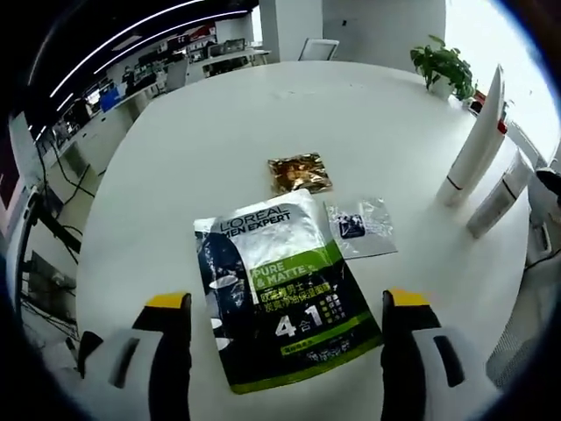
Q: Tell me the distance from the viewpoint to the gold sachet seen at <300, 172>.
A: 0.207 metres
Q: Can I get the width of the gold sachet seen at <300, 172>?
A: 0.061 metres
